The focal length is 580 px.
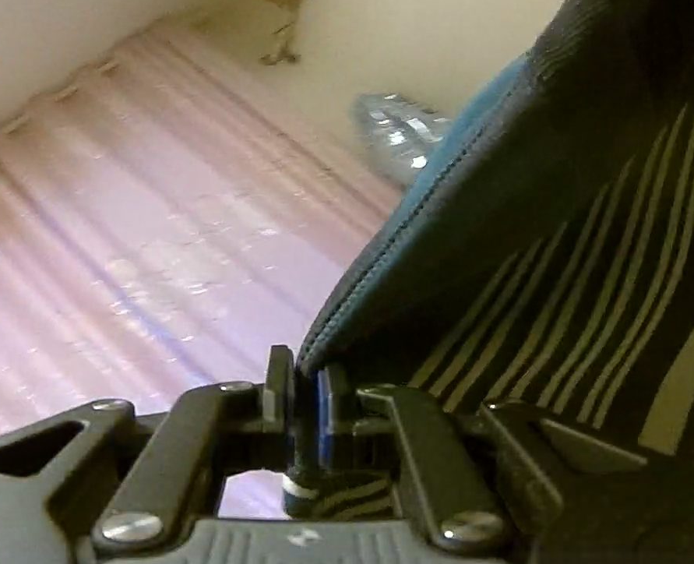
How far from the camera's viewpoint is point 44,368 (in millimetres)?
1683

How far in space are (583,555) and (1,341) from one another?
77.36 inches

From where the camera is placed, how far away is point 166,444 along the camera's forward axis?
0.083 m

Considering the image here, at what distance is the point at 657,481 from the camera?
0.069m

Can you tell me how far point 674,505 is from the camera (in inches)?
2.51

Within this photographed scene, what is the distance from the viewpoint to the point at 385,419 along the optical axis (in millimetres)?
103

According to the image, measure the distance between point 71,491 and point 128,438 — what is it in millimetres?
20

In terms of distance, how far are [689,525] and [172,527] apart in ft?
0.205

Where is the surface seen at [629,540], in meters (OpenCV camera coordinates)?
(0.034, 0.031, 0.059)

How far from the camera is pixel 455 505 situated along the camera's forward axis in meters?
0.070

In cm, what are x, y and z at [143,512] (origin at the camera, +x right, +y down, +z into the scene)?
(-2.4, 2.9, 6.5)

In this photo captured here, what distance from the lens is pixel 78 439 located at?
0.263 ft

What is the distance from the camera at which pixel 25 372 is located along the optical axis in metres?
1.648

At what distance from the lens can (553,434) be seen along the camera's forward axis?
0.088 meters

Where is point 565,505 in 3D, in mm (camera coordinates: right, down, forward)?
(27, 28, 67)
